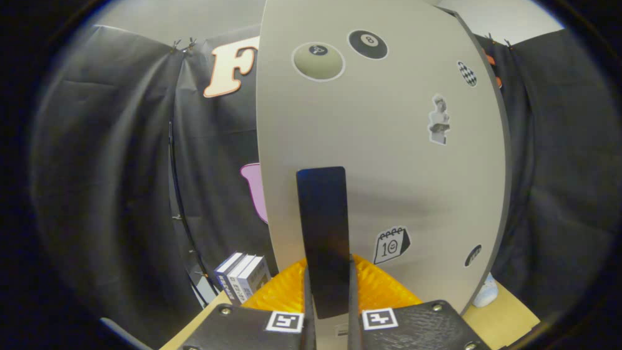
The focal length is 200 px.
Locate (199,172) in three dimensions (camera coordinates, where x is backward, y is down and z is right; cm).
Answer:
(-30.0, -0.6, -18.3)

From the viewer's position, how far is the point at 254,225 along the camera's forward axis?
311mm

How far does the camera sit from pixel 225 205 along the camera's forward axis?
0.307 m

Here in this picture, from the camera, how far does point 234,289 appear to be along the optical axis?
206 mm

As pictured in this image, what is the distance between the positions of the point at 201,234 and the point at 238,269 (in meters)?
0.142

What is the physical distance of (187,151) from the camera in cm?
29.5

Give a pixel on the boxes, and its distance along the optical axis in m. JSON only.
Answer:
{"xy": [243, 276], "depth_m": 0.204}

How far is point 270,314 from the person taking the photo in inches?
2.69

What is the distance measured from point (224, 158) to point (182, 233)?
181 mm

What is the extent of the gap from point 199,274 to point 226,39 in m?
0.515

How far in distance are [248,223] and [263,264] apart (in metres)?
0.087

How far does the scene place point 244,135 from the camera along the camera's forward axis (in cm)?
29.6

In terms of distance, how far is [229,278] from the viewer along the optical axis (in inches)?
7.98

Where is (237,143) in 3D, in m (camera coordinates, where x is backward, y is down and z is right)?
(-0.297, -0.055, -0.114)

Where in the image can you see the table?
[508,314]

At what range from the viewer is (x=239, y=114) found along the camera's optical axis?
0.955 ft
